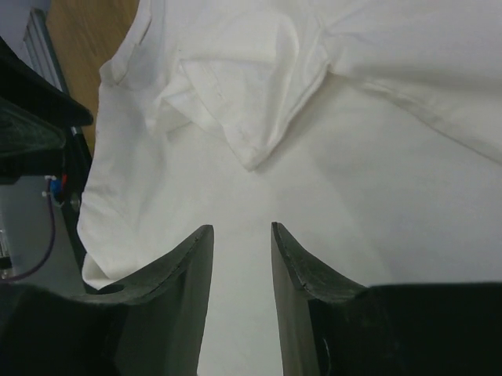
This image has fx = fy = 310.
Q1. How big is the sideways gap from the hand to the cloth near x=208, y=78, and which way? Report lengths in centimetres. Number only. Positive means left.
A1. +2.8

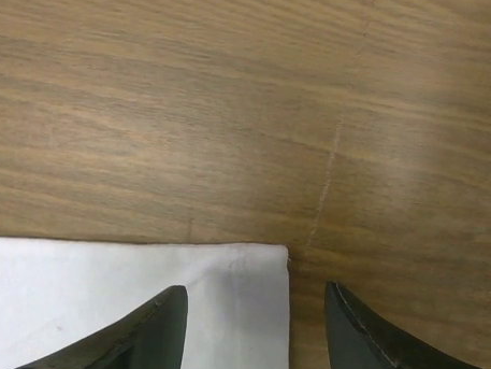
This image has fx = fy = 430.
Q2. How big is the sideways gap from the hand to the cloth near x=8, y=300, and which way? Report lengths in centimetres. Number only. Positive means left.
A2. +10.7

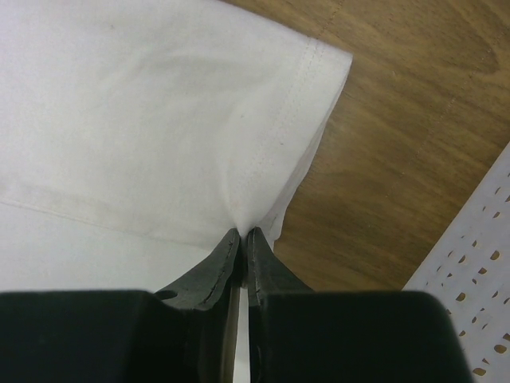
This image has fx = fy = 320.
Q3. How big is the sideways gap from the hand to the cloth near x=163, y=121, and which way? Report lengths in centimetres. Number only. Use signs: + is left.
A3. +3.4

